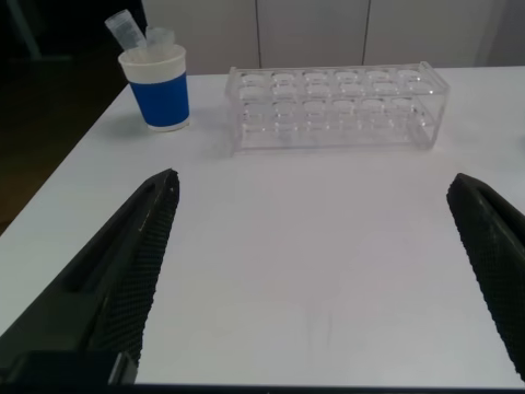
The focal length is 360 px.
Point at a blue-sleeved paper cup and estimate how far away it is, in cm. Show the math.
Position in the image: (156, 78)
Edges: (133, 93), (187, 86)
Span in pixels = √((187 - 133)² + (93 - 86)²) = 54 px
Actual span ≈ 6.3 cm
Depth = focal length · actual span / span in pixels = 360 · 6.3 / 54 = 42.0 cm
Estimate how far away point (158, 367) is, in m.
0.231
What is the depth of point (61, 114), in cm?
217.0
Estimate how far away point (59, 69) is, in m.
2.701
